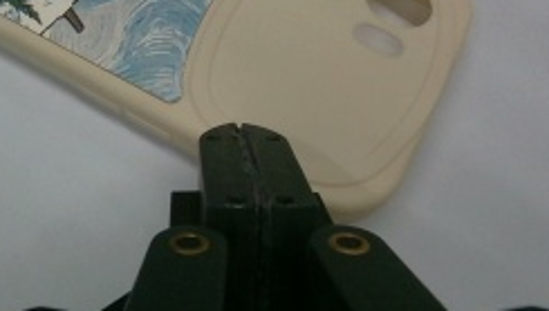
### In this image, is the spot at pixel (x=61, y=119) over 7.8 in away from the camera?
no

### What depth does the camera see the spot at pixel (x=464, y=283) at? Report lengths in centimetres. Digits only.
11.8

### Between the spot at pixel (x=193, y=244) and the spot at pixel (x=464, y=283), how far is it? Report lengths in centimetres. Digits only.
7.4

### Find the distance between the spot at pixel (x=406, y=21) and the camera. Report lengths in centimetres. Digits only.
13.9

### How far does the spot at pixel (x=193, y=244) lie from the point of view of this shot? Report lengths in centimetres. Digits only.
6.9

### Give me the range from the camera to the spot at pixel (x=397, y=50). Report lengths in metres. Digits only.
0.127

